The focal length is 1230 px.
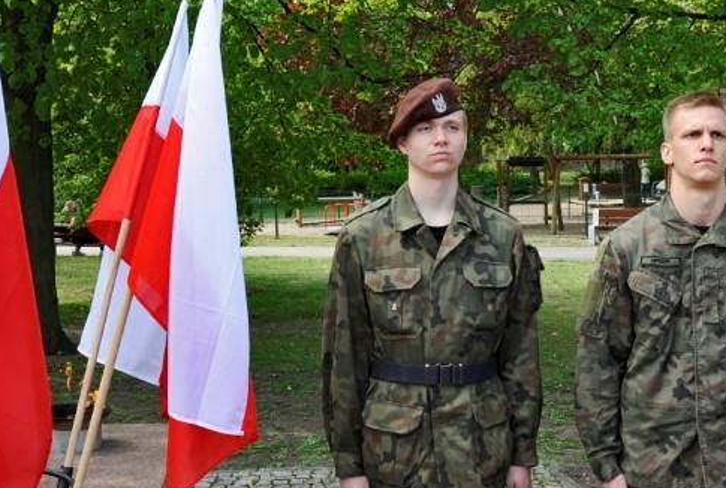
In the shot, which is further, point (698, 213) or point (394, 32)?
point (394, 32)

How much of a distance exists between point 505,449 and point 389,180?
38.5m

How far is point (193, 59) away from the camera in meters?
3.92

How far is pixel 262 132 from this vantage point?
532 inches

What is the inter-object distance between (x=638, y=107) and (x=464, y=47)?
7.03m

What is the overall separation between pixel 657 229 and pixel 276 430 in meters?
5.70

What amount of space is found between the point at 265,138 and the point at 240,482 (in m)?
6.68

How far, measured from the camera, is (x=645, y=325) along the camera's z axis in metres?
3.76

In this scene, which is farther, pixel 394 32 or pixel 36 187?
pixel 394 32

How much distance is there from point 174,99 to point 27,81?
22.5ft

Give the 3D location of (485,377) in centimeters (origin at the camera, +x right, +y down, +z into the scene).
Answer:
(38, 41, 378)

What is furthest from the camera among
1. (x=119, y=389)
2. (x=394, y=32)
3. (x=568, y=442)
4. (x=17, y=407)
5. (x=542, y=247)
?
(x=542, y=247)

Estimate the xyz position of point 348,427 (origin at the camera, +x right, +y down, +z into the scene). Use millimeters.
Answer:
(-46, 565, 3769)

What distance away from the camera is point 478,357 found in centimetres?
376

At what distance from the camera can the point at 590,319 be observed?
380cm

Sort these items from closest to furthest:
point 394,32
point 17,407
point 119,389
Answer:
1. point 17,407
2. point 119,389
3. point 394,32

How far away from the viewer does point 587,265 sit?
22.3 metres

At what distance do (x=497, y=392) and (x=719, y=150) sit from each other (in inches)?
39.0

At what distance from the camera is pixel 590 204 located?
142ft

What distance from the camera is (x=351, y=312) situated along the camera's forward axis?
12.4ft

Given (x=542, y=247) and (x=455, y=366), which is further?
(x=542, y=247)

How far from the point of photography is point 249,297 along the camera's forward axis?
18162mm

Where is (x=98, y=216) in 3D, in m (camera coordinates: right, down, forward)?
(-0.87, -0.09, 4.07)
